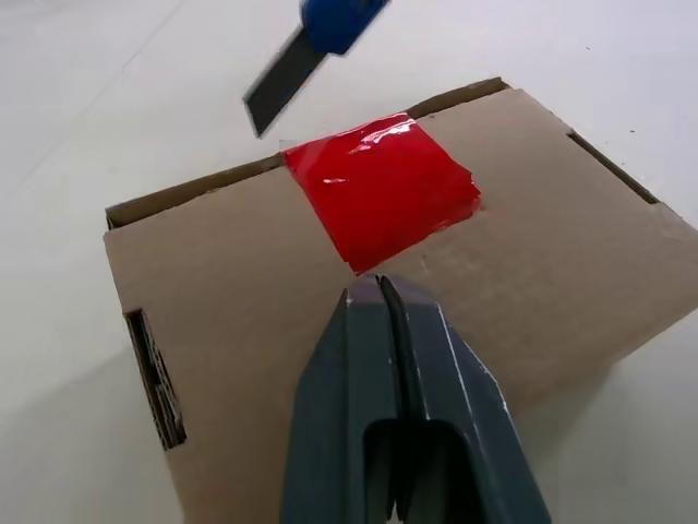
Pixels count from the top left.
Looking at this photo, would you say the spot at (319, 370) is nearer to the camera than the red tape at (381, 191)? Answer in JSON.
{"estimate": true}
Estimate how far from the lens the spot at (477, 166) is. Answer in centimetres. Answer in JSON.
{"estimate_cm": 13.2}
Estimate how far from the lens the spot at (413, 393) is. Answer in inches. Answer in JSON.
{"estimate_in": 2.4}
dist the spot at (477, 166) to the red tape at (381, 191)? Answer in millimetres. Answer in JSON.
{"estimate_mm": 32}
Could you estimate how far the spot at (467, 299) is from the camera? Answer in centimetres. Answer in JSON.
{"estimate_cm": 10.7}
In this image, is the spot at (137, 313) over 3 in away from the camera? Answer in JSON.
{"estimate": true}
